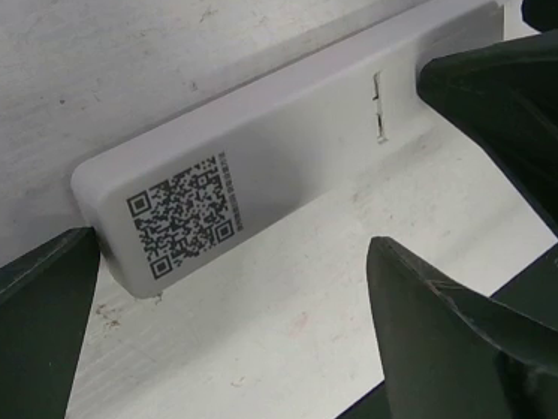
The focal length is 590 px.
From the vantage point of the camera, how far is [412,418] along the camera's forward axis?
114 mm

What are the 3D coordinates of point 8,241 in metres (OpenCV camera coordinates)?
(-0.069, 0.008, 0.147)

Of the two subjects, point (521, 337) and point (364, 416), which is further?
point (364, 416)

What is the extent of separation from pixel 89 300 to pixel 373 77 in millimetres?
100

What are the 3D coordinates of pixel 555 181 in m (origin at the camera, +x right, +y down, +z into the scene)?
(0.074, -0.008, 0.161)

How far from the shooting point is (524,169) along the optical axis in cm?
16.5

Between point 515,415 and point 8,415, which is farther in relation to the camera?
point 8,415

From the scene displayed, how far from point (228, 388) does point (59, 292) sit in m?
0.113

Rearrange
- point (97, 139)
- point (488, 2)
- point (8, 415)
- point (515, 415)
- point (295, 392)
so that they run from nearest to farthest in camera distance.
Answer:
point (515, 415), point (8, 415), point (97, 139), point (488, 2), point (295, 392)

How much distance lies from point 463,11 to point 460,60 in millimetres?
32

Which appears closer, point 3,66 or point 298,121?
point 3,66

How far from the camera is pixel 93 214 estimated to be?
0.455ft

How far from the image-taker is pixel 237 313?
0.679 ft

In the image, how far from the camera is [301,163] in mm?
167

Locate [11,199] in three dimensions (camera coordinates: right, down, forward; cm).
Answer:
(-6.7, -0.2, 14.3)

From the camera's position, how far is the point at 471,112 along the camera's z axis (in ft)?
0.560

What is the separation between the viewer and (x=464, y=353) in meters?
0.087

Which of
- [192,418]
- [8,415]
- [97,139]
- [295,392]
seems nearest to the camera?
[8,415]

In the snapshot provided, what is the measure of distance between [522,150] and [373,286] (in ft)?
0.192

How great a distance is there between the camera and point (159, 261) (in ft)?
0.493

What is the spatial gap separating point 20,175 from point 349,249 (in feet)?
0.424

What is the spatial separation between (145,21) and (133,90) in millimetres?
18

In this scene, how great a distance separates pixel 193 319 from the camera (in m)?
0.195
